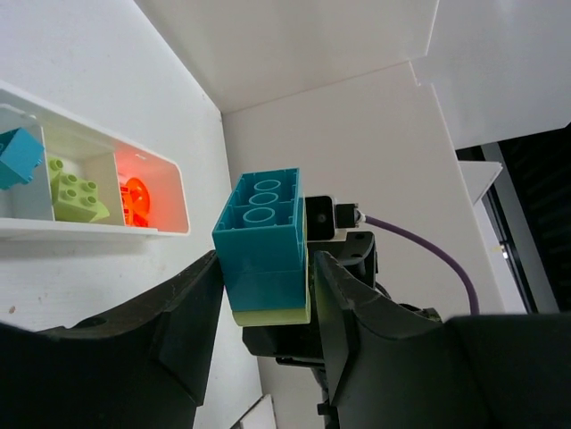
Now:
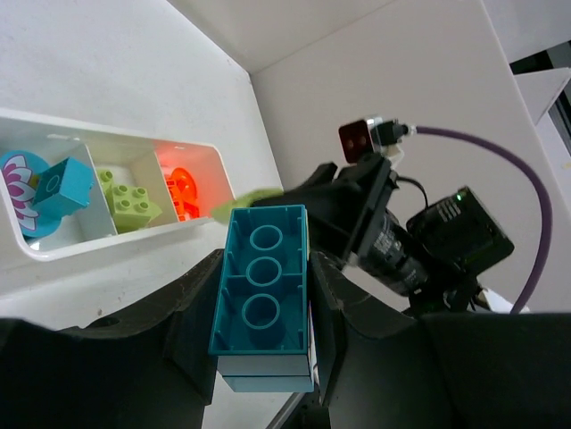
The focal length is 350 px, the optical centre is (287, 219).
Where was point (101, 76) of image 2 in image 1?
[72, 72]
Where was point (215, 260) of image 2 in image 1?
on the gripper
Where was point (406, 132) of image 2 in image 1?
moved
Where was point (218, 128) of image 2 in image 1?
[182, 152]
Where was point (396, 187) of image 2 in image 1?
moved
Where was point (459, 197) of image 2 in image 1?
moved
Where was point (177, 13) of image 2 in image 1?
[162, 40]
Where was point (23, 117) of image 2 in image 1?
out of view
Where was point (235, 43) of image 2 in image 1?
[212, 81]
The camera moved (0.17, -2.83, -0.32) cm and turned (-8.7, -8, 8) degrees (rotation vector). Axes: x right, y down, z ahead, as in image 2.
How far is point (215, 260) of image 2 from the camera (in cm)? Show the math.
Same point in image 1: it moves with the camera, so can't triangulate
Depth by eye ≈ 12.7 cm
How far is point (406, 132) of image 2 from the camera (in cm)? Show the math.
Same point in image 1: it moved, so can't triangulate
Depth by eye ≈ 33.5 cm
